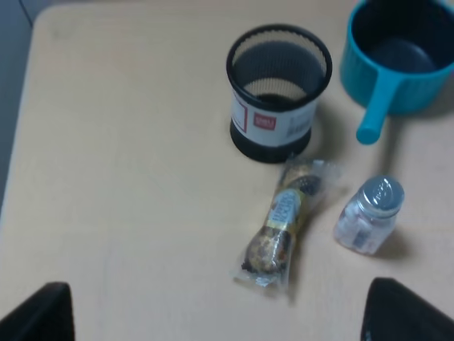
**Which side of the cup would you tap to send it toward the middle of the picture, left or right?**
right

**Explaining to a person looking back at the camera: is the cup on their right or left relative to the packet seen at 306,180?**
left

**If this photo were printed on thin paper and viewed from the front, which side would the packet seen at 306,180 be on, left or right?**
right

